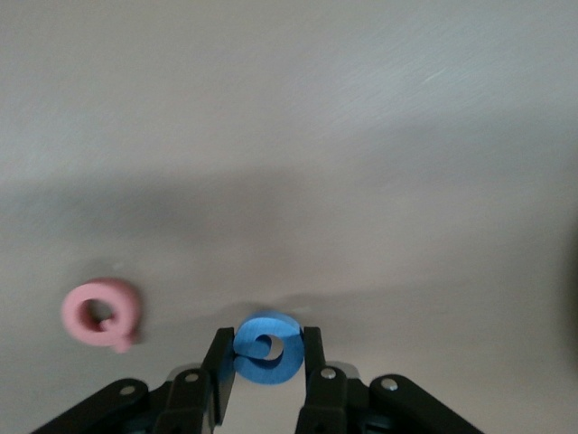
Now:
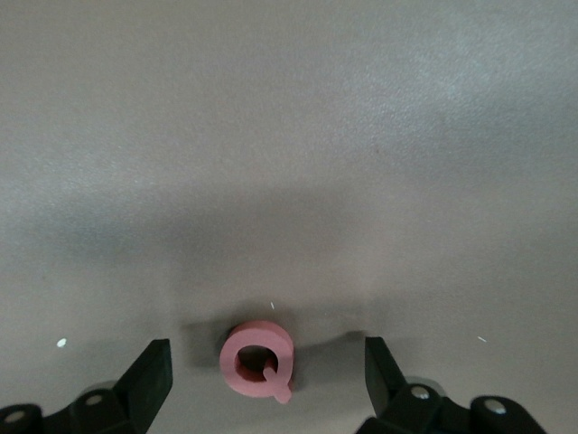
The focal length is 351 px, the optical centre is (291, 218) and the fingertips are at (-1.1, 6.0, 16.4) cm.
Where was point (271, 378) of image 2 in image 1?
[109, 330]
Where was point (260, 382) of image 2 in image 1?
[100, 332]
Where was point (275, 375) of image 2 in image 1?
[112, 328]
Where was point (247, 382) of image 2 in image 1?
[87, 330]
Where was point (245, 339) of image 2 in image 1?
[88, 292]
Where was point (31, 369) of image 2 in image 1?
out of view
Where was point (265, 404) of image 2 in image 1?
[101, 353]
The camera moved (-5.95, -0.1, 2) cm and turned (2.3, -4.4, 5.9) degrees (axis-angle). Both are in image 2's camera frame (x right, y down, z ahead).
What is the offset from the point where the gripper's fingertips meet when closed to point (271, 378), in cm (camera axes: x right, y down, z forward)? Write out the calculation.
Same point in image 1: (109, 330)
Lens distortion: small
With the camera's turn undone = (109, 330) rotated by (-2.3, 4.4, -5.9) degrees = (152, 358)
Disparity in x = 152 − 271 = -119 px
Pixels from centre = 152 − 291 = -139 px
Depth = (focal length × move right − pixels from centre × move ahead) ÷ disparity = (351 × (-5.95) − (-139) × 2) ÷ (-119) = (-2088.45 − (-278)) ÷ (-119) = -1810.45 ÷ (-119) = 15.2 cm
Right of the camera = (x − centre x) × depth ÷ focal length = (271 − 291) × 15.2 ÷ 351 = -0.9 cm
Down from the camera = (y − centre y) × depth ÷ focal length = (378 − 218) × 15.2 ÷ 351 = 6.9 cm
Offset = (right, down, depth) − fingertips = (-0.9, 6.9, 15.2) − (-1.1, 6.0, 16.4) = (0.2, 0.9, -1.2) cm
Between the fingers? yes
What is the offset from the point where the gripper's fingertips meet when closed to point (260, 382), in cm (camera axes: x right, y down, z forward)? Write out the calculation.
Same point in image 1: (100, 332)
Lens distortion: small
With the camera's turn undone = (100, 332) rotated by (-2.3, 4.4, -5.9) degrees = (144, 361)
Disparity in x = 144 − 260 = -116 px
Pixels from centre = 144 − 291 = -147 px
Depth = (focal length × move right − pixels from centre × move ahead) ÷ disparity = (351 × (-5.95) − (-147) × 2) ÷ (-116) = (-2088.45 − (-294)) ÷ (-116) = -1794.45 ÷ (-116) = 15.5 cm
Right of the camera = (x − centre x) × depth ÷ focal length = (260 − 291) × 15.5 ÷ 351 = -1.4 cm
Down from the camera = (y − centre y) × depth ÷ focal length = (382 − 218) × 15.5 ÷ 351 = 7.2 cm
Offset = (right, down, depth) − fingertips = (-1.4, 7.2, 15.5) − (-1.1, 6.0, 16.4) = (-0.3, 1.2, -0.9) cm
Between the fingers? maybe
